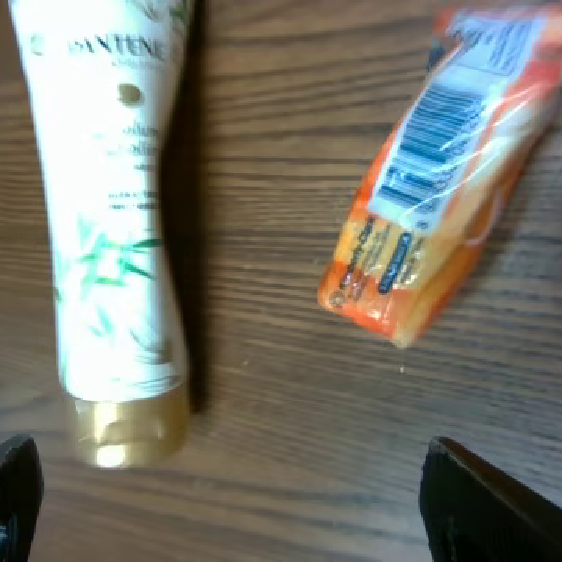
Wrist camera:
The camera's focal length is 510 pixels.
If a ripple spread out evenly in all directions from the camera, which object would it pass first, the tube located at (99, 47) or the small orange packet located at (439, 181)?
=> The small orange packet
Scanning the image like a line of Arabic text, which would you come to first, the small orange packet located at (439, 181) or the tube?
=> The small orange packet
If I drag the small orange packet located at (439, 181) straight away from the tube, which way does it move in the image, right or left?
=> Right
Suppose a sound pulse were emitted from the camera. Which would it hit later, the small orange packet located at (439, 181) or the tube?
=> The tube
